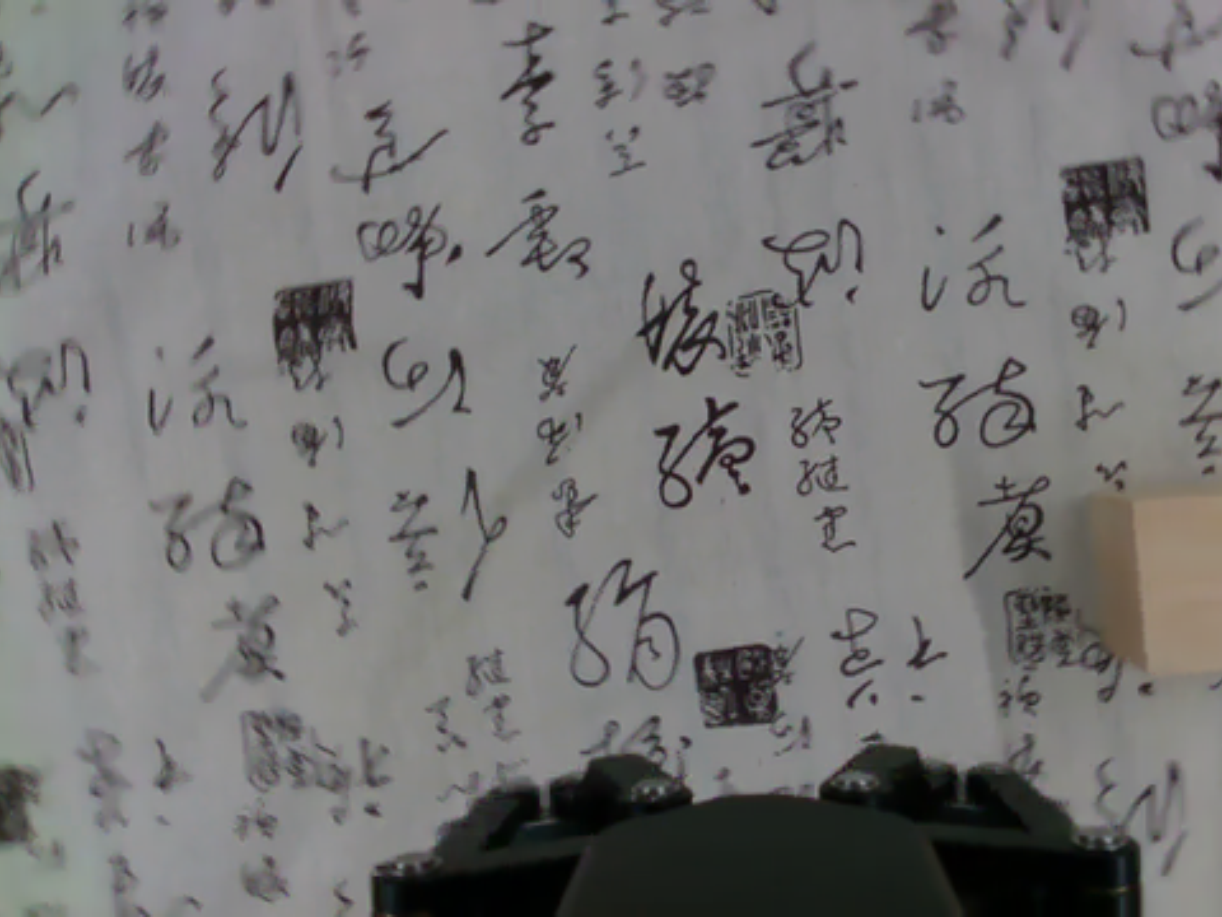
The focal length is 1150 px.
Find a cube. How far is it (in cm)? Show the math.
Pixel: (1207, 548)
Edge pixels: (1204, 485), (1218, 671)
Size in pixels = √((1218 − 1204)² + (671 − 485)²) = 187 px
Physical size ≈ 6.1 cm
Depth = focal length × physical size / size in pixels = 1150 × 6.1 / 187 = 37.5 cm
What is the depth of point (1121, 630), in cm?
40.5
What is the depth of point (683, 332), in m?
0.44
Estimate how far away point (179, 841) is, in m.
0.45
